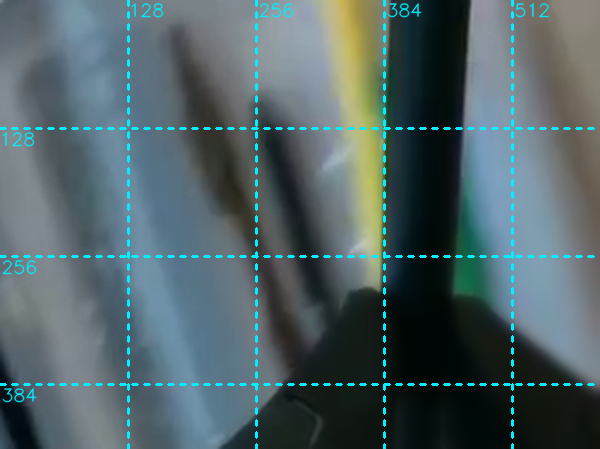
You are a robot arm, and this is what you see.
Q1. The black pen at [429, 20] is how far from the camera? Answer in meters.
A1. Roughly 0.086m from the viewpoint.

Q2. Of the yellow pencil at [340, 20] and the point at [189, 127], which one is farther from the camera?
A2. The point at [189, 127] is deeper.

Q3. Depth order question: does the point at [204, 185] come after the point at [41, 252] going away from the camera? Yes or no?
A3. no

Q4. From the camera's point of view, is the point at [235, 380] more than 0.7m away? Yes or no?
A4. no

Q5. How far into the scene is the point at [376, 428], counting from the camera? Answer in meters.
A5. Estimated at 0.068m.

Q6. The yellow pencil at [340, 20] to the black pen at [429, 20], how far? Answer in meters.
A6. Close to 0.114m.

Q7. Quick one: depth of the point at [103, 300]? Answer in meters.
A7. About 0.334m from the camera.

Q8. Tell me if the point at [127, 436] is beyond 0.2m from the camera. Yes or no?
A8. yes

